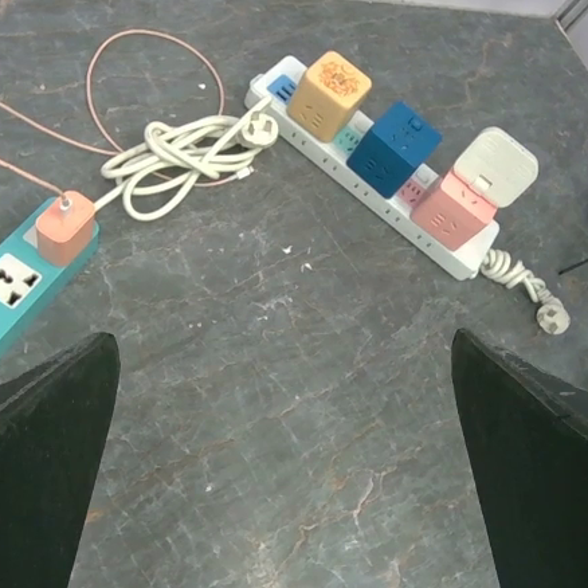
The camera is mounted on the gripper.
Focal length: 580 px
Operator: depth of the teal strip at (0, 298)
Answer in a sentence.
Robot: Along the camera's viewing axis, the teal strip at (0, 298) is 41.9 centimeters out.
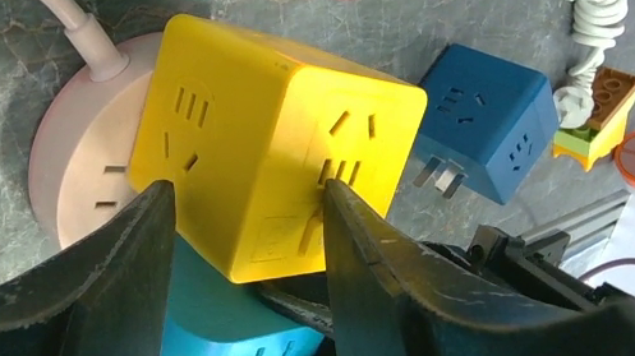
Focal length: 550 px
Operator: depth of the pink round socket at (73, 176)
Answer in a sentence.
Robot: Along the camera's viewing axis, the pink round socket at (73, 176) is 16.9 centimeters out.
